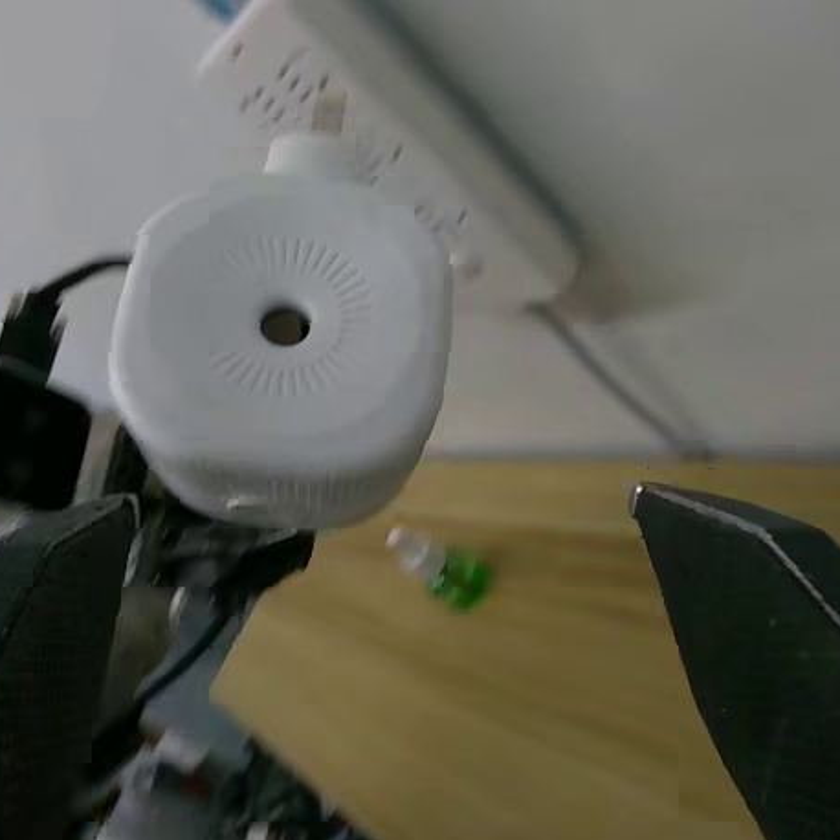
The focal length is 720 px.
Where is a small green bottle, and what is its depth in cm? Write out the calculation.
Pixel: (455, 576)
Endpoints: (387, 543), (485, 593)
Size in the image = sqrt((485 - 387)^2 + (593 - 543)^2) = 110 px
True size ≈ 7.9 cm
Distance from the camera = focal length * true size / size in the image = 720 * 7.9 / 110 = 51.7 cm
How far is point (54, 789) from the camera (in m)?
0.071
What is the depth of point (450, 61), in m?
0.284
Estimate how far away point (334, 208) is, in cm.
13.0
